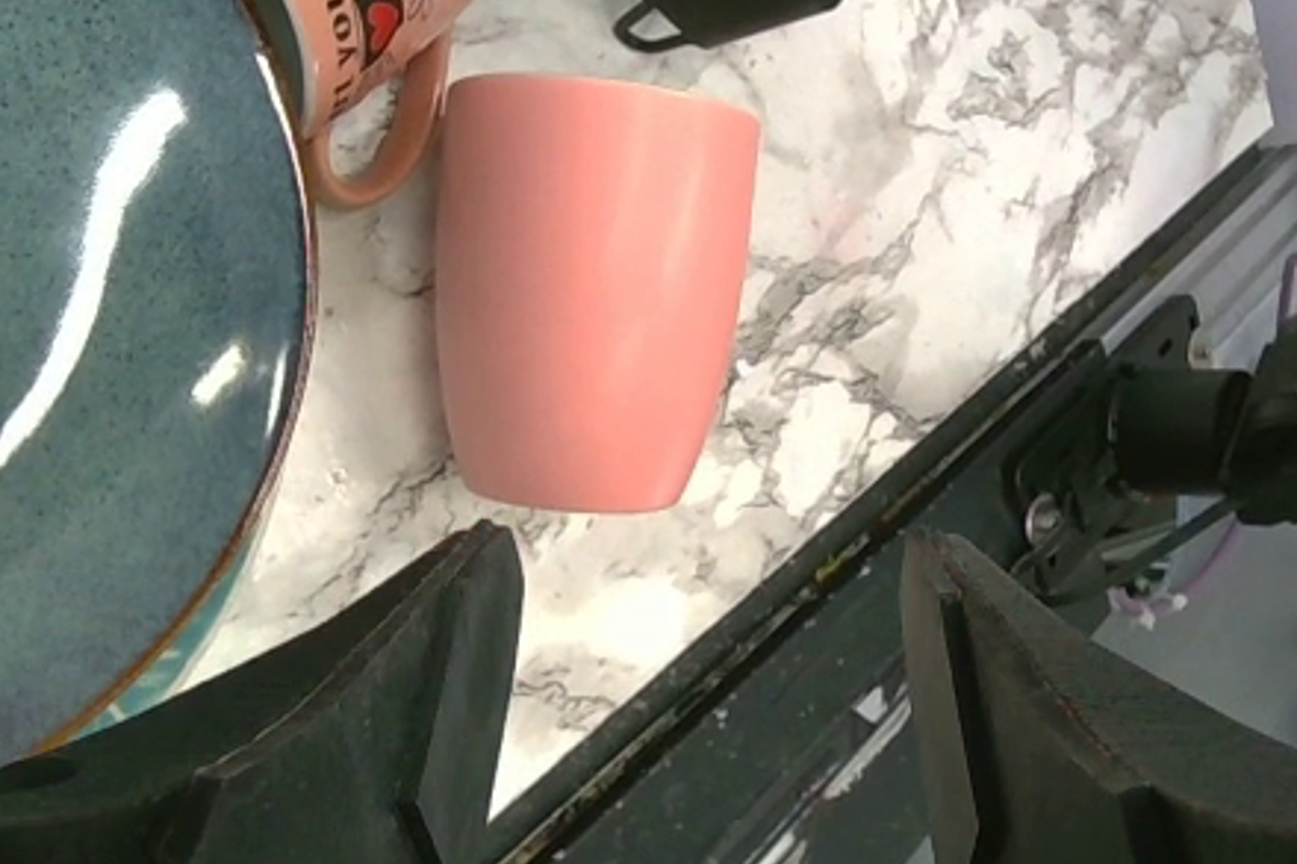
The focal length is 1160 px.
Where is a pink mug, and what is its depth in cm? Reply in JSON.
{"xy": [591, 193], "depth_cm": 27.0}
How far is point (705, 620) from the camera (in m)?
0.40
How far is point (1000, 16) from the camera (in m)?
0.52
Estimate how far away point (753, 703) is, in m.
0.42
